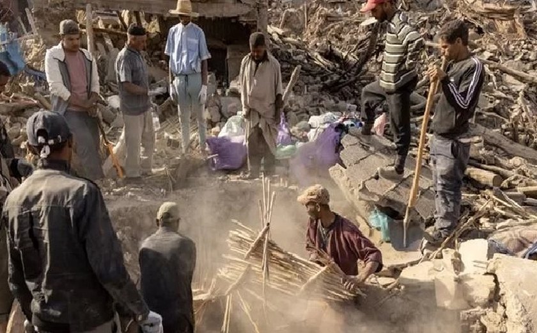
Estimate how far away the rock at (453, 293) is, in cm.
496.5
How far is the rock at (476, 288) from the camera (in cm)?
487.9
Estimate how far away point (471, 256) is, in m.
5.371
